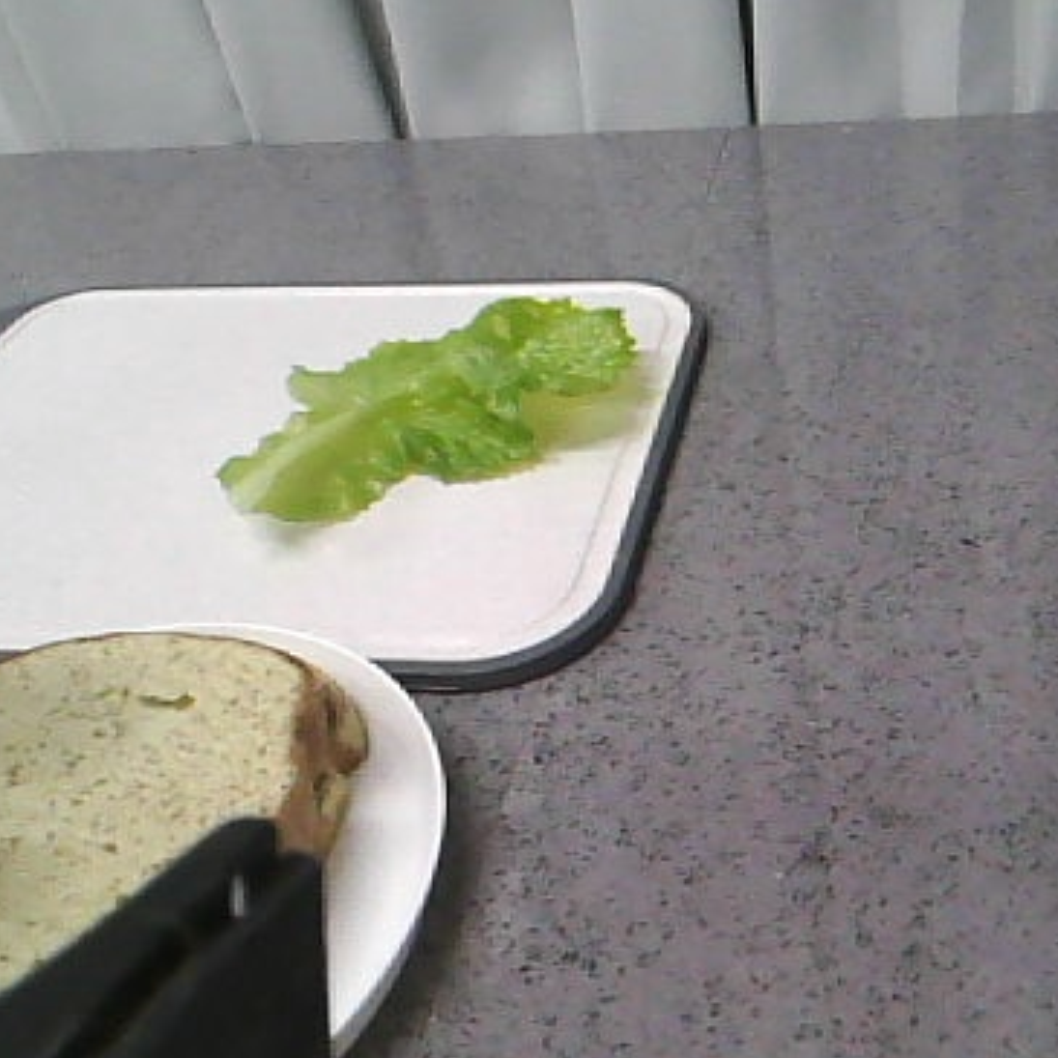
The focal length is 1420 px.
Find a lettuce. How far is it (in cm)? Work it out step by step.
Position in the image: (413, 407)
Opposite edges: (220, 482), (632, 343)
Size in the image = √((632 - 220)² + (482 - 343)²) = 435 px
Actual size ≈ 15.0 cm
Depth = focal length · actual size / size in the image = 1420 · 15.0 / 435 = 49.0 cm
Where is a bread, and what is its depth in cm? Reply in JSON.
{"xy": [73, 769], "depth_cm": 34.7}
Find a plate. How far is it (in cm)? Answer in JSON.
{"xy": [381, 868], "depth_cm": 34.9}
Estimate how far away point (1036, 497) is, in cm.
46.5
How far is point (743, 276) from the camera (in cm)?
61.3
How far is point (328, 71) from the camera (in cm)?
76.5
